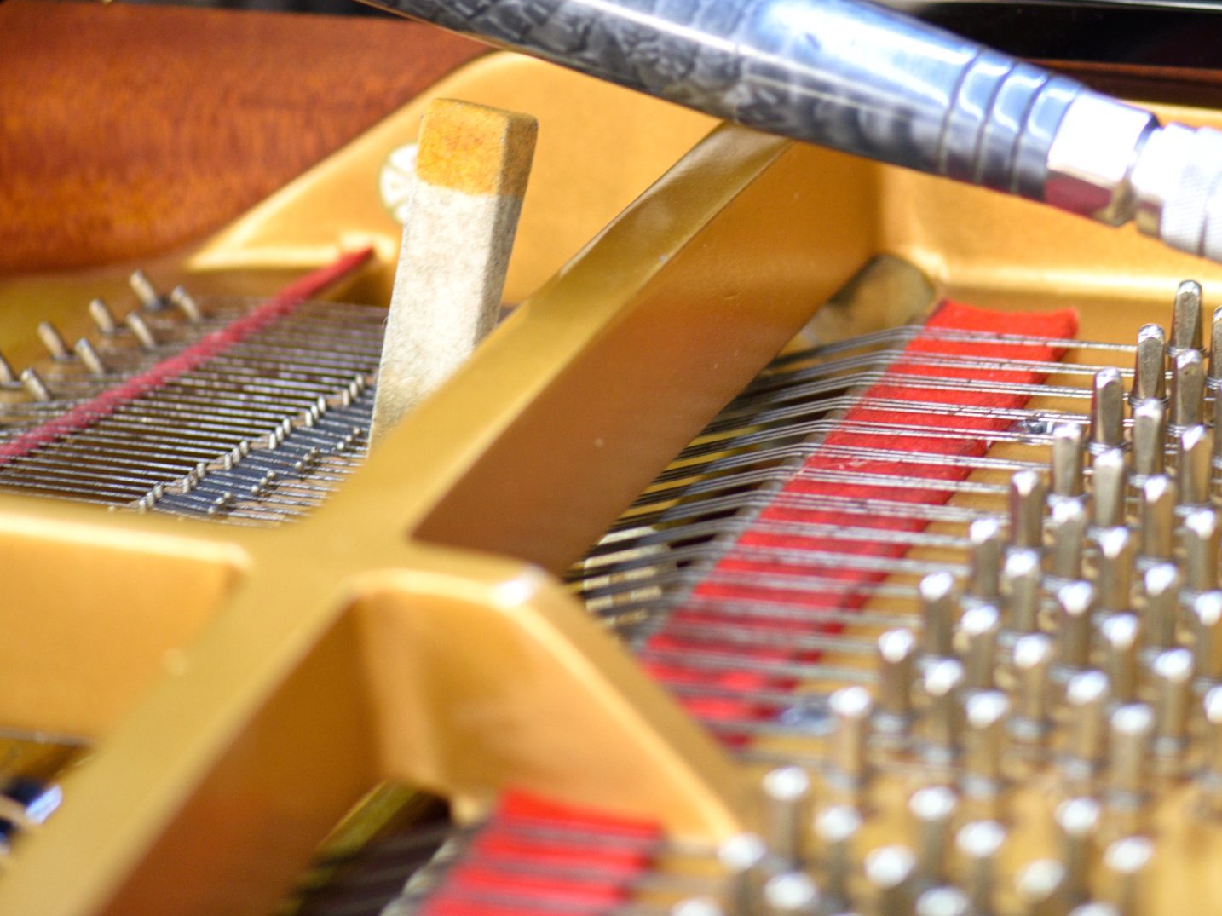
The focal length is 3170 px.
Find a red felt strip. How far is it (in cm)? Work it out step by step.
Location: (863, 500)
Edge pixels: (684, 700), (1037, 313)
Apparent span = sqrt((1037 - 684)^2 + (700 - 313)^2) = 524 px
Actual span ≈ 11.9 cm
Distance = focal length * actual span / apparent span = 3170 * 11.9 / 524 = 72.0 cm
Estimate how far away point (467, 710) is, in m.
0.60
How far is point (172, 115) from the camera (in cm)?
90.1
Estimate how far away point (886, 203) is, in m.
0.82
